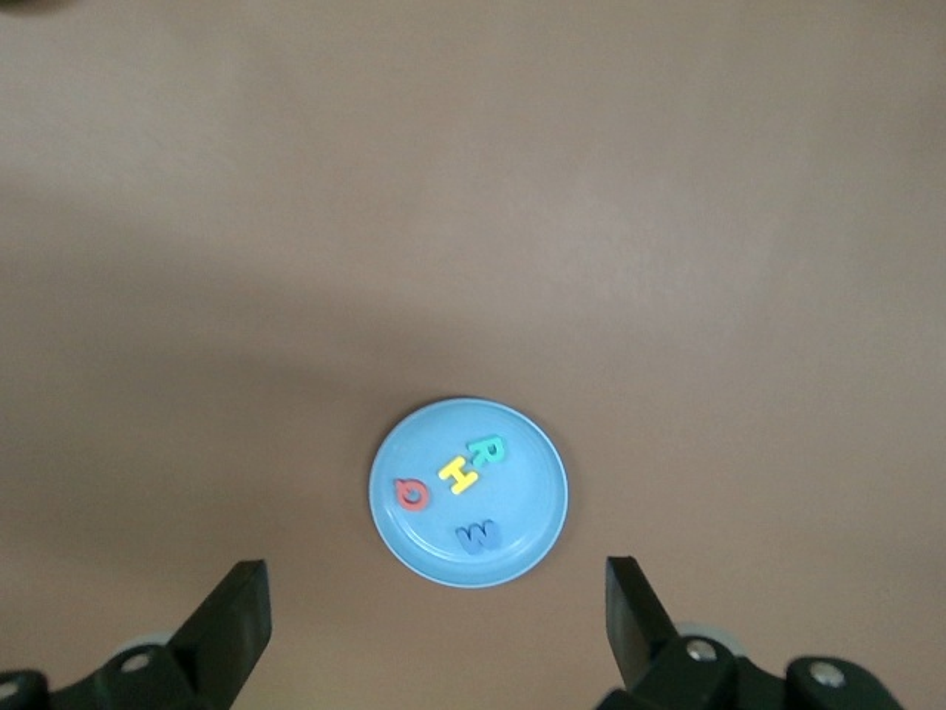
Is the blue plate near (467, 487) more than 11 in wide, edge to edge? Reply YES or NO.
NO.
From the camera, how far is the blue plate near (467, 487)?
It's about 584 mm away.
